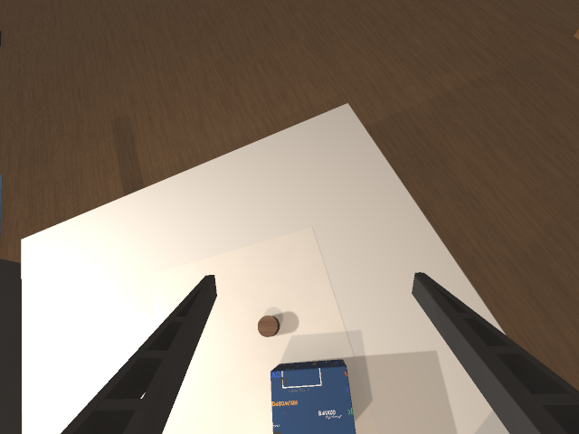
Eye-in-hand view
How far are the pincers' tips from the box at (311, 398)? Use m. approx 0.264 metres
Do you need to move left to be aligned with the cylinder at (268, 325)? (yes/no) yes
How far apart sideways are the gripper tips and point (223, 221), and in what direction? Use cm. That's 12.6 centimetres left.
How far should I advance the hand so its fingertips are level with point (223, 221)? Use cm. 35.8 centimetres.
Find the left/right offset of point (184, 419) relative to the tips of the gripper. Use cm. 15.6 centimetres left or so.
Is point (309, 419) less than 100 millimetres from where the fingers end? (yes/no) no
